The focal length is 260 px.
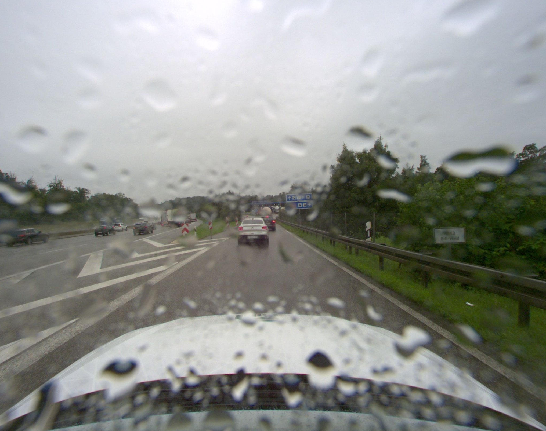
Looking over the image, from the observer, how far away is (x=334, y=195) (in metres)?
22.6

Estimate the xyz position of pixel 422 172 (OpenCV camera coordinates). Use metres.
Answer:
(9.54, -2.77, 17.67)

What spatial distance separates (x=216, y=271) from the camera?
23.6ft

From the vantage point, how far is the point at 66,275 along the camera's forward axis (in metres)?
7.08

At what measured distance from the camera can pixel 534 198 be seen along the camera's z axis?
5868 mm

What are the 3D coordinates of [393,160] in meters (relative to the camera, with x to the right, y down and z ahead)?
(9.04, -4.11, 20.63)

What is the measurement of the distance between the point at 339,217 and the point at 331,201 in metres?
1.87

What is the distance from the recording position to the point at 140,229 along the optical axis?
1149 inches

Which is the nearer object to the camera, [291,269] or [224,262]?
[291,269]

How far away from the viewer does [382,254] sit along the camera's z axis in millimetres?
7635

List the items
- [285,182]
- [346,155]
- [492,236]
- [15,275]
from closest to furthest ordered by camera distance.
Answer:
[492,236] → [15,275] → [346,155] → [285,182]

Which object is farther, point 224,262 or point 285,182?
point 285,182

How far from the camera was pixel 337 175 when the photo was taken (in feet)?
64.2

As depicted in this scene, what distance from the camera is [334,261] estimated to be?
8842 mm

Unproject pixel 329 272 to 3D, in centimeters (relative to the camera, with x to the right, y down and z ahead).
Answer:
(147, 150, 713)

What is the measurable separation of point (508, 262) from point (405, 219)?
215 cm

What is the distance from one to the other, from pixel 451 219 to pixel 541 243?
188cm

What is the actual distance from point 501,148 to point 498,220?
146 cm

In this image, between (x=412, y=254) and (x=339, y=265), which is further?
(x=339, y=265)

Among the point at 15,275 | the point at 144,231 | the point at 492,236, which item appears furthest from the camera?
the point at 144,231

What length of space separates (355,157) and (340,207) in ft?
12.9

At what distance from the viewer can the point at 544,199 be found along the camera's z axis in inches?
232

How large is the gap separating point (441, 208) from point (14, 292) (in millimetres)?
10407
